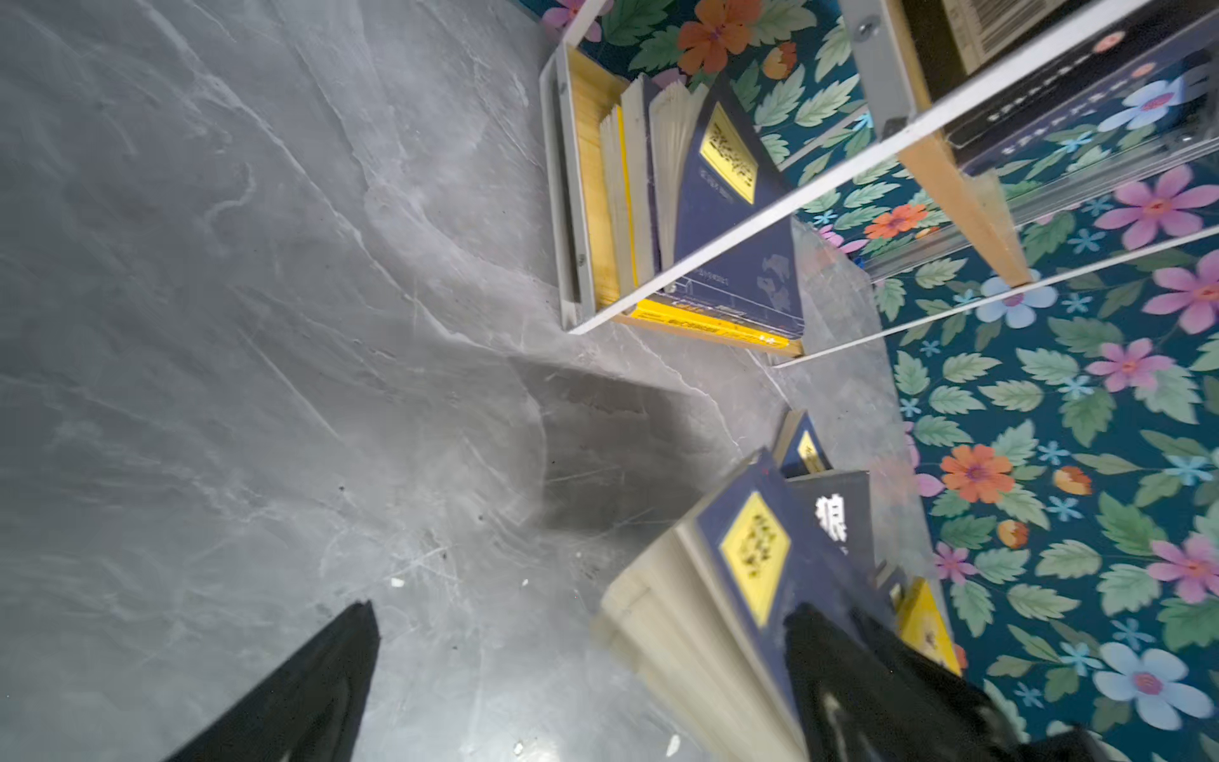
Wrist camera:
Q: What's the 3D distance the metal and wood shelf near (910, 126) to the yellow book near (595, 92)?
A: 245 mm.
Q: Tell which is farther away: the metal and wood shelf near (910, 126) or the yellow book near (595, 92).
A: The yellow book.
